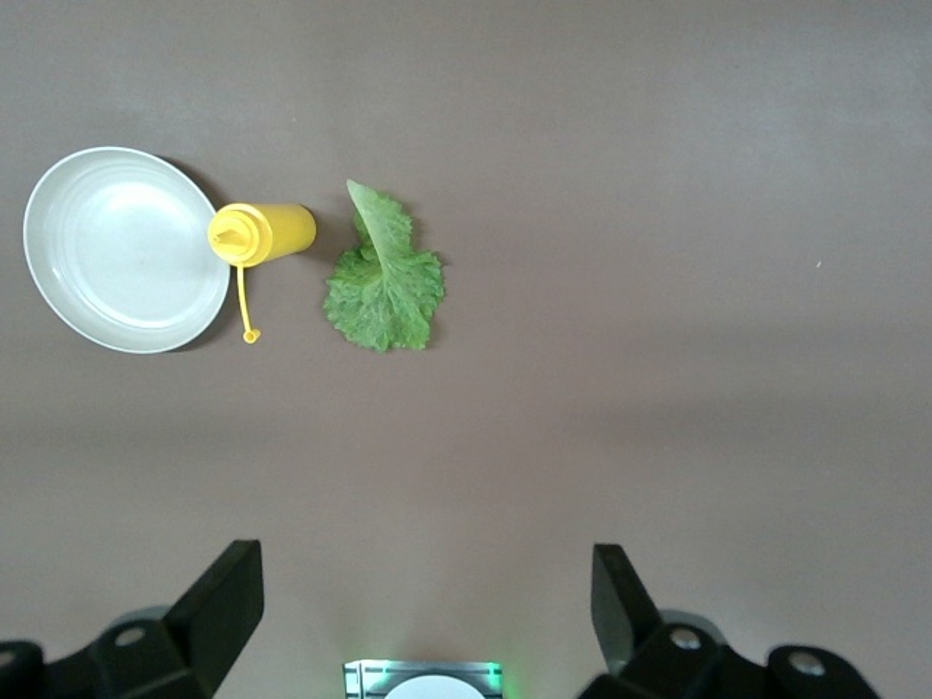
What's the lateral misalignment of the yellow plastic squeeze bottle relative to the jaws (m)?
Probably 0.148 m to the left.

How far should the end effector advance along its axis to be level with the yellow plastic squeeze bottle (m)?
Something like 0.263 m.

